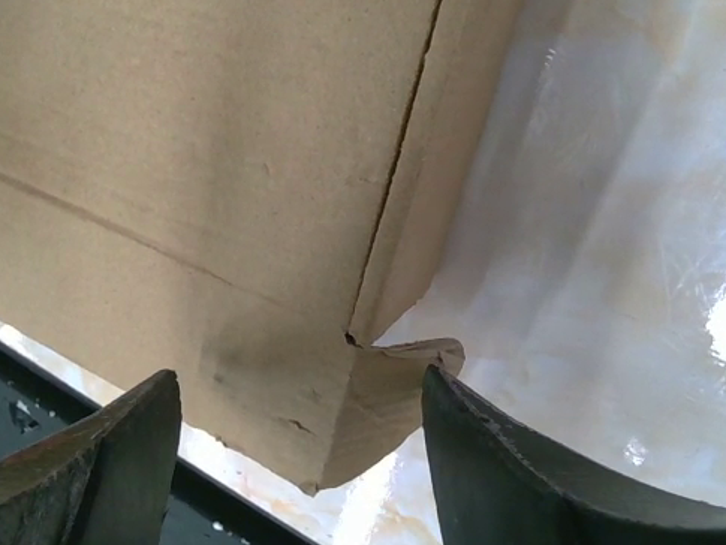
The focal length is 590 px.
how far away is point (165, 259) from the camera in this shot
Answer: about 148 millimeters
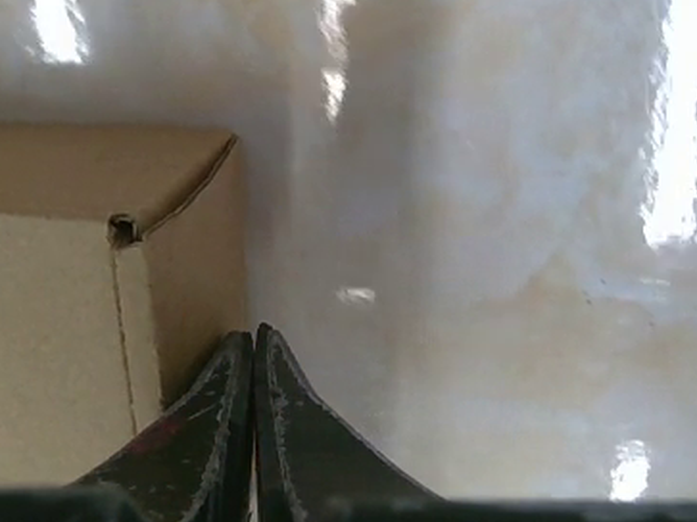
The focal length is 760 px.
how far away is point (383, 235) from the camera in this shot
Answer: about 156 millimeters
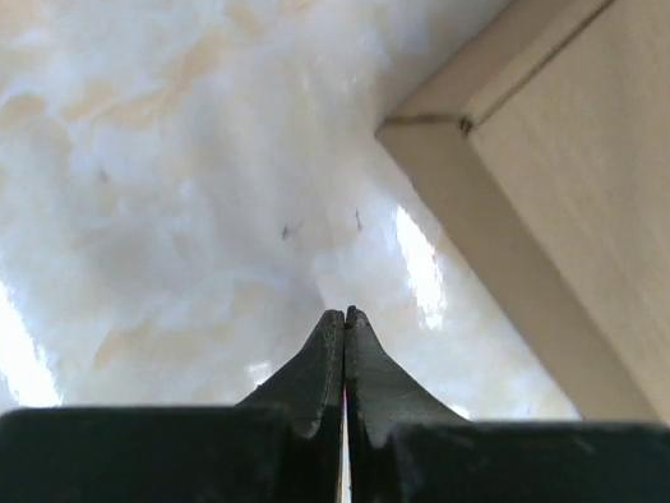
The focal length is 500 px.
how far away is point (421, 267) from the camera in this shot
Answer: about 171 millimeters
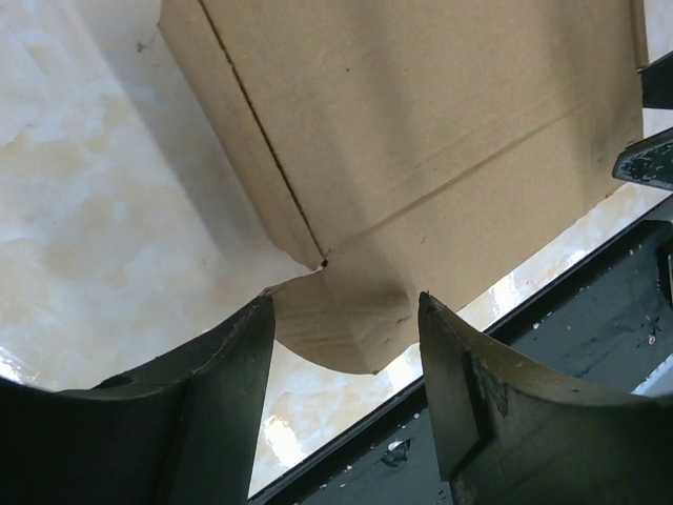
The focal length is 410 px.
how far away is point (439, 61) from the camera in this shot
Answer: about 139 millimeters
